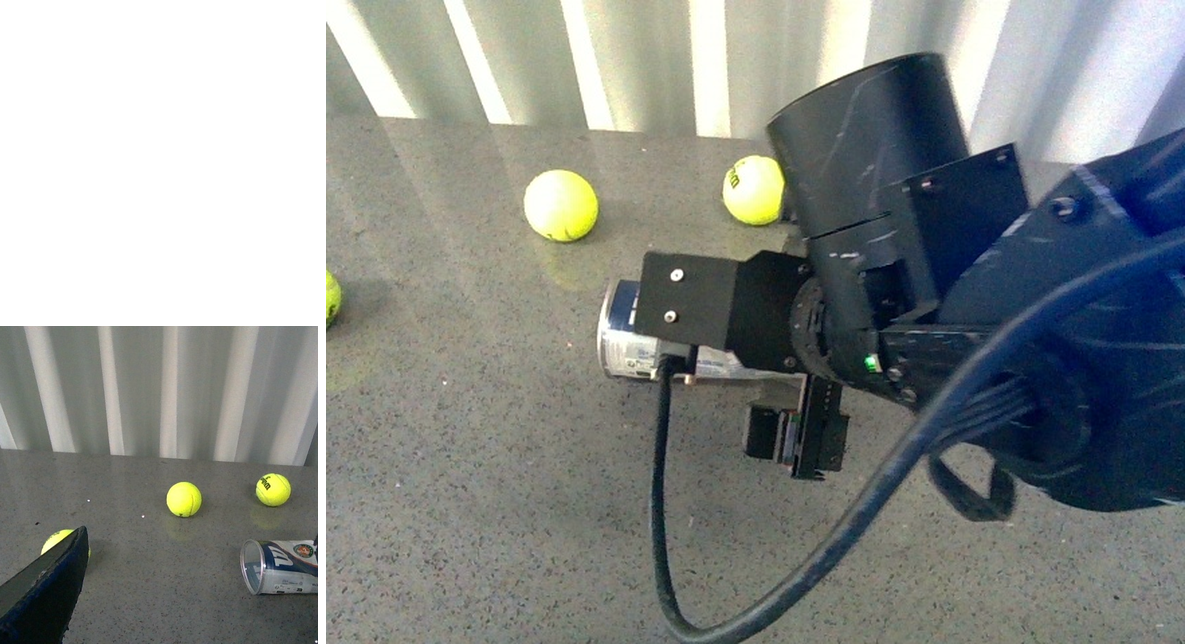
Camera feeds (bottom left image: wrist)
the tennis can @ 283,566 offset from gripper (L/R): 13.5 cm to the right
depth at the tennis can @ 283,566: 36.6 cm
